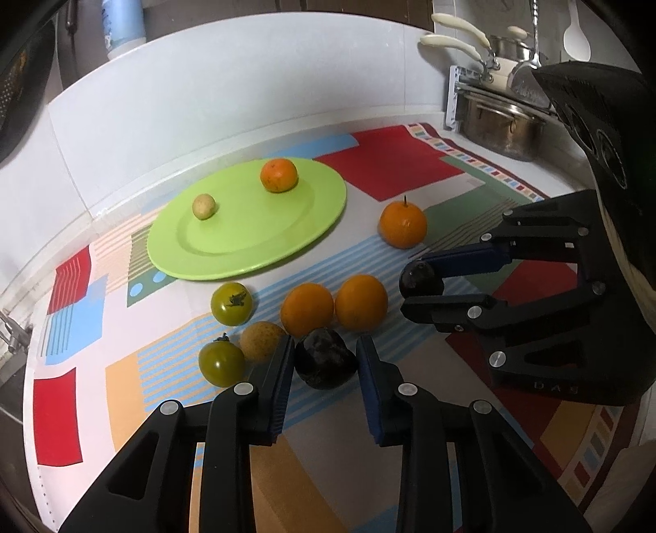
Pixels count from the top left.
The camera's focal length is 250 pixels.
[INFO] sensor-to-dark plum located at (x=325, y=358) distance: 11 cm
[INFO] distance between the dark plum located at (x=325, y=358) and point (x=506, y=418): 12 cm
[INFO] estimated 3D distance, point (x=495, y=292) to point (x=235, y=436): 19 cm
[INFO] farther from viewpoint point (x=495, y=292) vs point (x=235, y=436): point (x=495, y=292)
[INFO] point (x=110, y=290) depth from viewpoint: 20 cm
